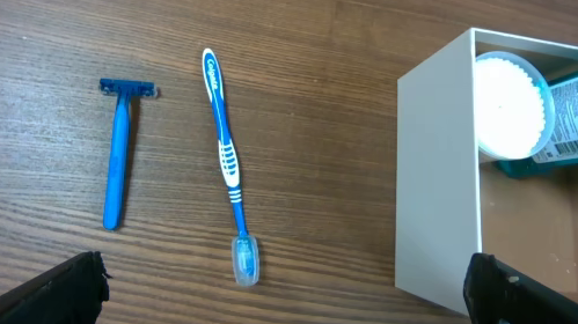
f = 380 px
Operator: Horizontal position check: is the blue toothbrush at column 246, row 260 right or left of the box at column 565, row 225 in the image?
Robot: Left.
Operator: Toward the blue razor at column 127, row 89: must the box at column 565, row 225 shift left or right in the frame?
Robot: Left.
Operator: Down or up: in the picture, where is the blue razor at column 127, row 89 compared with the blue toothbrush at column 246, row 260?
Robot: Up.
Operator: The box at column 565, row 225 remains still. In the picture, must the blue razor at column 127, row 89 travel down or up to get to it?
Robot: Down.
